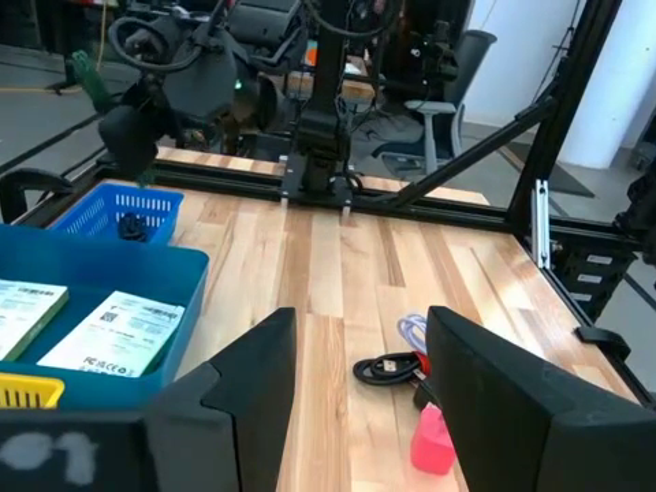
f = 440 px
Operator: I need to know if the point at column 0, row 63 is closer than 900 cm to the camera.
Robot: Yes.
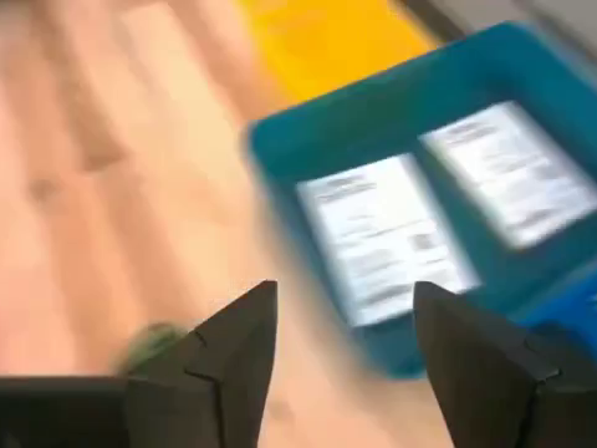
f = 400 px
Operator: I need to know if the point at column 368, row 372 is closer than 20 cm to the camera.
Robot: No.
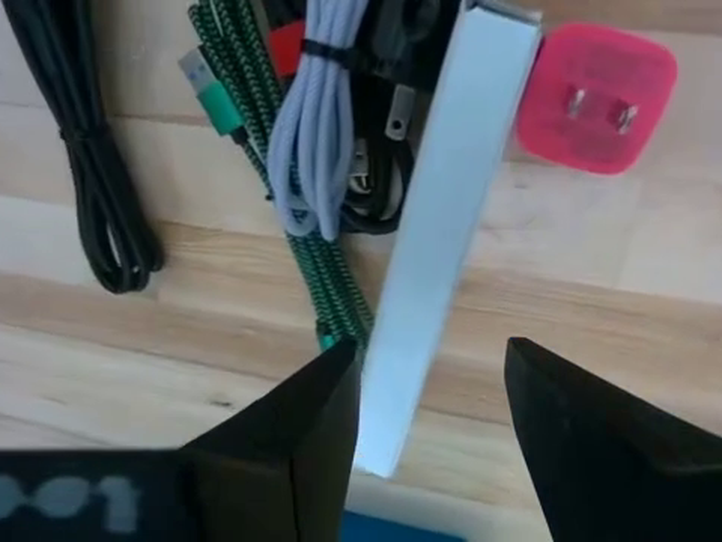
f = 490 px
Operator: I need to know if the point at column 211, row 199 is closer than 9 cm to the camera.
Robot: No.
